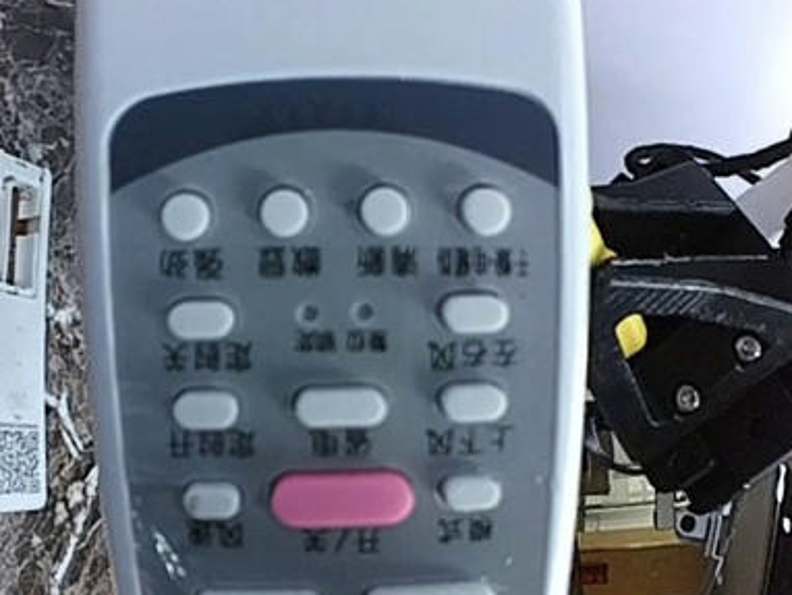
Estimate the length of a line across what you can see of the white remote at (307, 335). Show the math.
Real size ~ 5.0 cm
Opposite edges: (90, 335), (585, 335)
Size in pixels = 585 - 90 = 495 px
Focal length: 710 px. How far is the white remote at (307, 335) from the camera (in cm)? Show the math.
Depth = focal length * real size / size in pixels = 710 * 5.0 / 495 = 7.2 cm
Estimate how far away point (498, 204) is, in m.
0.067
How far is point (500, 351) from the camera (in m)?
0.069
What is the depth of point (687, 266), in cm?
14.3
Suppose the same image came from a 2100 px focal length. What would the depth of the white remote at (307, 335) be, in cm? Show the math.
Depth = focal length * real size / size in pixels = 2100 * 5.0 / 495 = 21.2 cm
